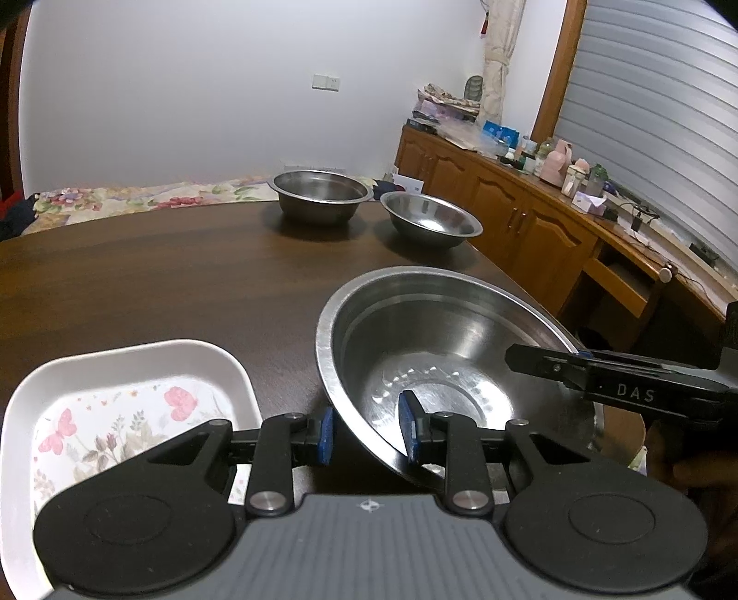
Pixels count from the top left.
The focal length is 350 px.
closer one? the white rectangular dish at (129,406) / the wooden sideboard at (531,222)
The nearer one is the white rectangular dish.
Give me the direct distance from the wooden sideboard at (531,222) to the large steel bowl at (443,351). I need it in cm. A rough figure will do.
My estimate is 134 centimeters.
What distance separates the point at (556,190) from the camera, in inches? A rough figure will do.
The camera is 54 inches from the point at (556,190).
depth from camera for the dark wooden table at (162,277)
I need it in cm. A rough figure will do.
About 27 centimeters from the camera.
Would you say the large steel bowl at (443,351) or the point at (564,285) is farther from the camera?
That would be the point at (564,285).
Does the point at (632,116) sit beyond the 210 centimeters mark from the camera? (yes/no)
No
